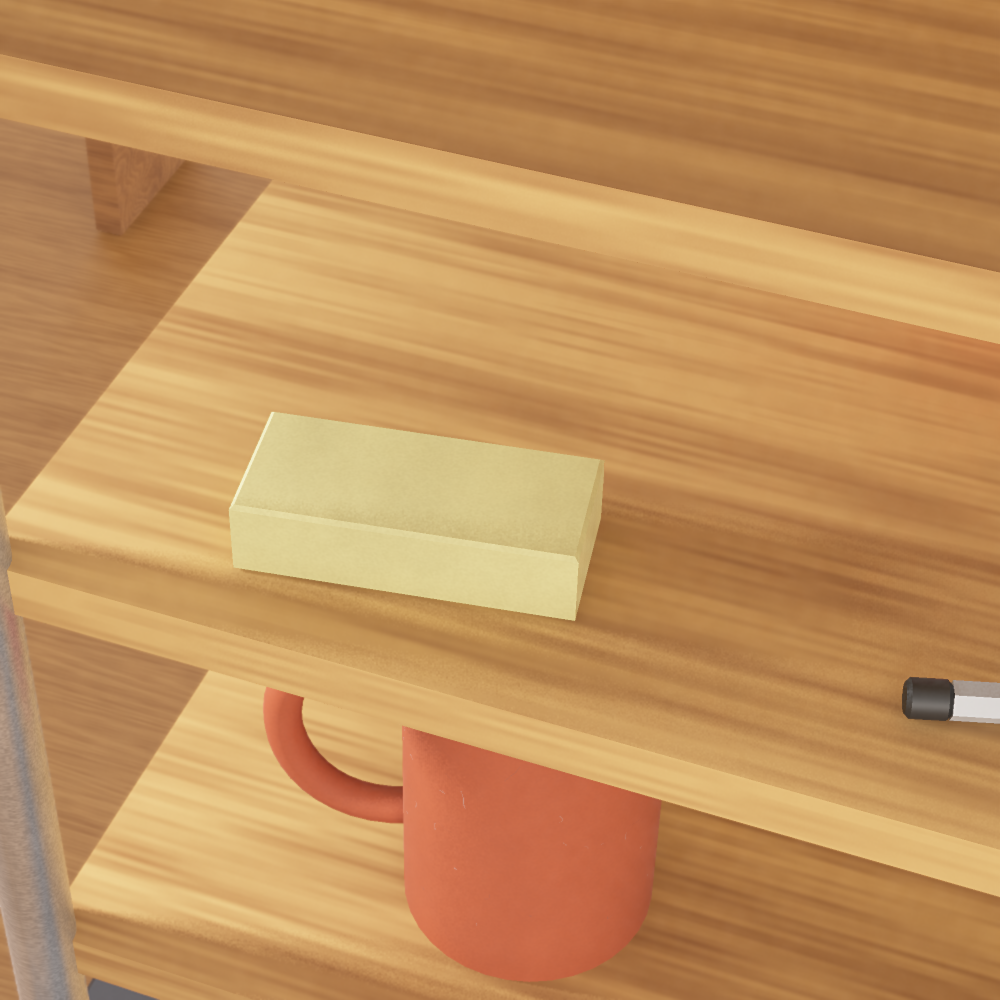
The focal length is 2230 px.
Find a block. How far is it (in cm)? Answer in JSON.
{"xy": [418, 515], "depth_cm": 47.2}
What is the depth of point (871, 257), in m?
0.356
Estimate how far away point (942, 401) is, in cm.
53.4
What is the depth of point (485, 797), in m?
0.522
